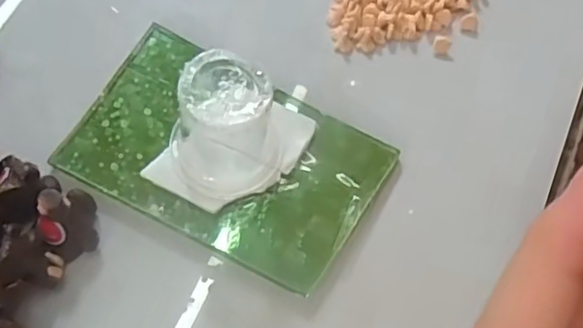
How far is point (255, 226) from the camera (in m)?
0.202
